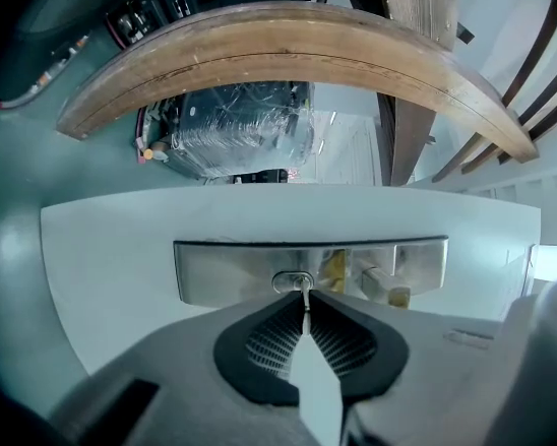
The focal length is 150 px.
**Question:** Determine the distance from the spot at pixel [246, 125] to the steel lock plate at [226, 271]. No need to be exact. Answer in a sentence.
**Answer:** The distance from the spot at pixel [246, 125] to the steel lock plate at [226, 271] is 77 centimetres.

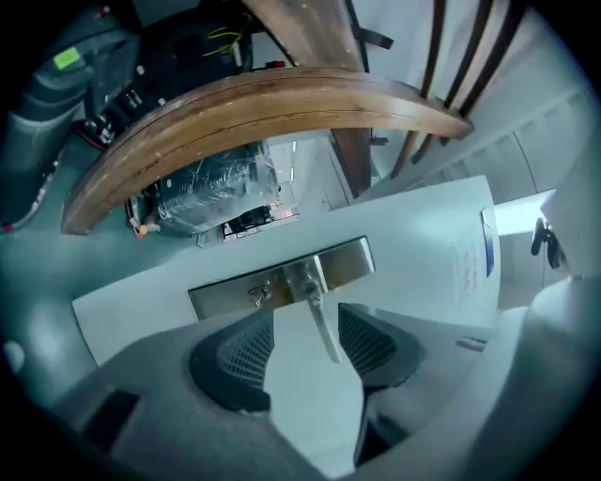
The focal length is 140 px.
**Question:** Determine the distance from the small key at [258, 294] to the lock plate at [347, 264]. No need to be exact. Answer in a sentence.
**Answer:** The distance from the small key at [258, 294] to the lock plate at [347, 264] is 15 centimetres.

